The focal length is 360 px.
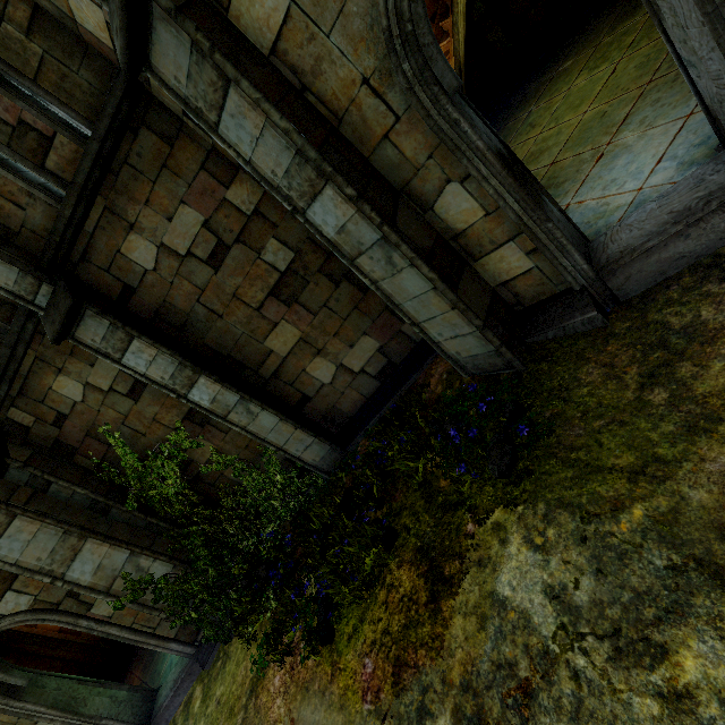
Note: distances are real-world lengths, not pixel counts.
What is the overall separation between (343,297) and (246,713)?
658cm

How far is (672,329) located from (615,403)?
3.19 ft

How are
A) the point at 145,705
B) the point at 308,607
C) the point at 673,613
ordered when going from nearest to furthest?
1. the point at 673,613
2. the point at 308,607
3. the point at 145,705

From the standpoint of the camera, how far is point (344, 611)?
4887 millimetres

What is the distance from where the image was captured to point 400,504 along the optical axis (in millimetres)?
5090

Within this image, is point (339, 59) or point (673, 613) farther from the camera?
point (339, 59)

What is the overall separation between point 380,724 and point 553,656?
2076mm

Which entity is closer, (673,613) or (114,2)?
(673,613)

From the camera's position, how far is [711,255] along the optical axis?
3803 mm

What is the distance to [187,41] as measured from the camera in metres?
3.17

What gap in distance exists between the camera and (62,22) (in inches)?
176

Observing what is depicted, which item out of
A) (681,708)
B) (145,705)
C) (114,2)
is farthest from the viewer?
(145,705)

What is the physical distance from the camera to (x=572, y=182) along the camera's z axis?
590cm

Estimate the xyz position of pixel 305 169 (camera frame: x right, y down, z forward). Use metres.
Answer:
(-0.58, -1.97, 3.69)

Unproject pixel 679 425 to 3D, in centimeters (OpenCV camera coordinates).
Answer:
(271, 54, 310)

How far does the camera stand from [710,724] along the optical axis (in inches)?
82.9

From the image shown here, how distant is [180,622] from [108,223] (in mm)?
6969

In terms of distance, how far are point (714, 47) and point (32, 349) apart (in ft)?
31.1

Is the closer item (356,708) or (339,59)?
(339,59)

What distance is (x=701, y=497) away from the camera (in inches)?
107

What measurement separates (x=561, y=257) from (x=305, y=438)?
5027mm

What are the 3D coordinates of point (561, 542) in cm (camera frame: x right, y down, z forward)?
(175, 158, 319)

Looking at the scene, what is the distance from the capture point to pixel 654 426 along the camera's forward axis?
323 cm
